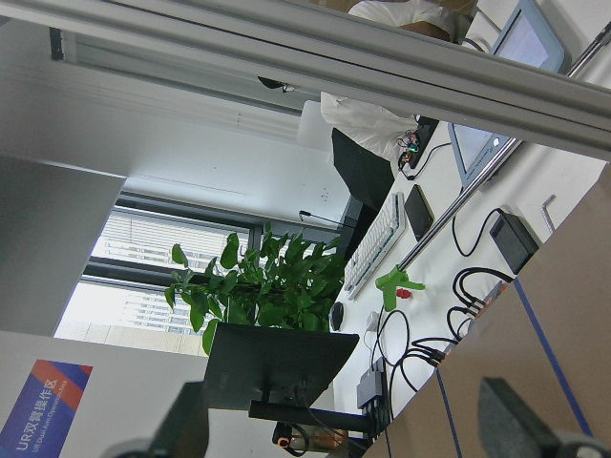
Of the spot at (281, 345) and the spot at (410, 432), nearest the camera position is the spot at (410, 432).
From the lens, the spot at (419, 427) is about 785 millimeters away.
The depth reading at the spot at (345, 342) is 996 millimeters.
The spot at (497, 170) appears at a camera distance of 814 millimeters.
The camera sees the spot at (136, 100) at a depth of 3518 millimeters.
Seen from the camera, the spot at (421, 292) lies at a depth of 1039 millimeters.
